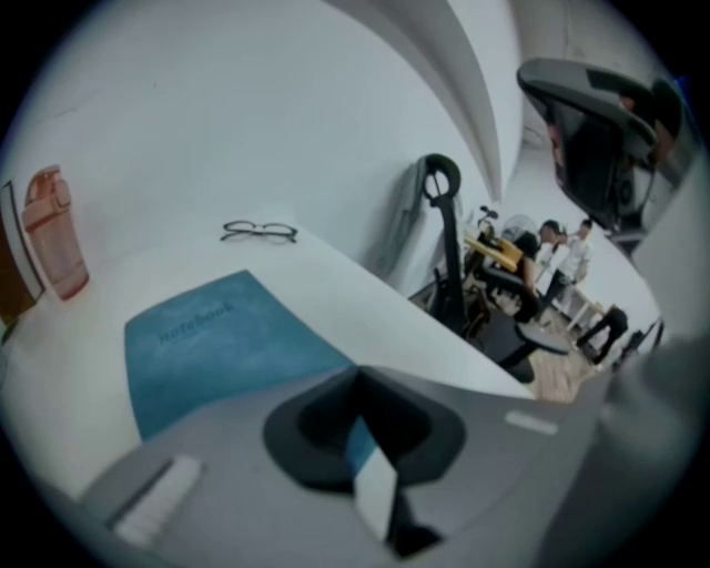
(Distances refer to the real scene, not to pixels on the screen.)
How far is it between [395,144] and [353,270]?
48.5cm

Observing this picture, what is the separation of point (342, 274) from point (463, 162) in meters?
1.178

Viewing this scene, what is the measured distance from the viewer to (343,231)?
0.517 m

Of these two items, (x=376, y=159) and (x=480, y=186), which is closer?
(x=376, y=159)

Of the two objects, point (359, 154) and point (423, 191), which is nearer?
point (359, 154)

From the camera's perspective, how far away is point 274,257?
243 millimetres

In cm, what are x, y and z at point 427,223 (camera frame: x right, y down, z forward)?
(42.2, -35.4, 90.2)

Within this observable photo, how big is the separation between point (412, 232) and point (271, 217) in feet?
1.834

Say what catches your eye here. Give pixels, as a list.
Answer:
- notebook (211,345)

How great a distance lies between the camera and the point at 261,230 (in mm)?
285

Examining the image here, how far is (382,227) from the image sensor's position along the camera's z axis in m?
0.643

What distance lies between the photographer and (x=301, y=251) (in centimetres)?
27.0

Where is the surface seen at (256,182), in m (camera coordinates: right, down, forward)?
(-0.197, -0.204, 0.277)

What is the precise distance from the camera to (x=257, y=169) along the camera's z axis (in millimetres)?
263

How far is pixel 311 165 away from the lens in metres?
0.331

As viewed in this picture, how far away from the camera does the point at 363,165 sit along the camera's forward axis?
42.1 cm

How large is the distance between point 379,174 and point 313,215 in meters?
0.263

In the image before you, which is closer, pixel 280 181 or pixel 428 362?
pixel 428 362
